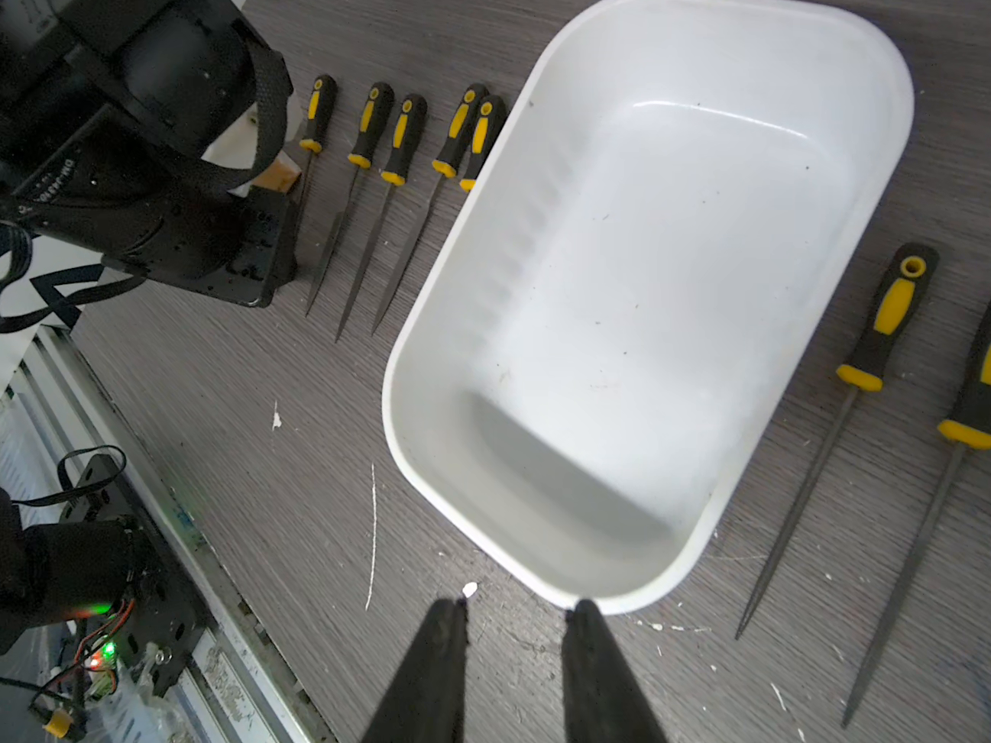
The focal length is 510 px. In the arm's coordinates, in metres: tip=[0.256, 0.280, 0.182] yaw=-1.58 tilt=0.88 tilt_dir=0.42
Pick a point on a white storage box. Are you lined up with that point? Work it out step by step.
White storage box: at (653, 238)
Going straight down, the gripper lands at: (656, 567)
Gap right in the image ~ -0.003 m
Gap up in the image ~ 0.148 m
Image right, in the arm's axes = (cos(yaw), sin(yaw)) = (cos(-1.58), sin(-1.58)) = (-0.009, -1.000)
Image up, in the arm's axes = (-sin(yaw), cos(yaw)) = (1.000, -0.009)
Move = gap right * image right + gap up * image up = -0.003 * (-0.009, -1.000) + 0.148 * (1.000, -0.009) = (0.148, 0.002) m
New position = tip + move = (0.256, 0.280) + (0.148, 0.002) = (0.404, 0.282) m
Length of the move = sqrt(0.148**2 + 0.002**2) = 0.148 m
Lined up (within 0.02 m)? 0.148 >= 0.02, so no
